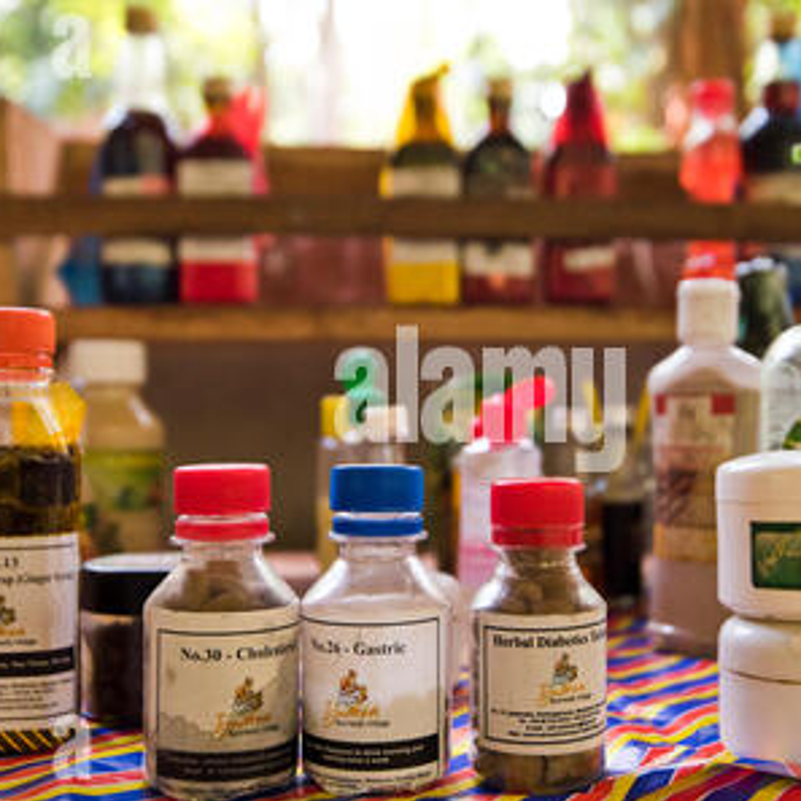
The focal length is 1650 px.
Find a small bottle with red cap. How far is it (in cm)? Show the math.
Location: (6, 546)
Endpoints: (1, 751), (12, 308)
Apparent size = sqrt((12 - 1)^2 + (751 - 308)^2) = 443 px
Actual size ≈ 15.0 cm
Distance from the camera = focal length * actual size / apparent size = 1650 * 15.0 / 443 = 55.9 cm
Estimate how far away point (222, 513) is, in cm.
52.3
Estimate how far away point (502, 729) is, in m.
0.527
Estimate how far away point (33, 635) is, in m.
0.558
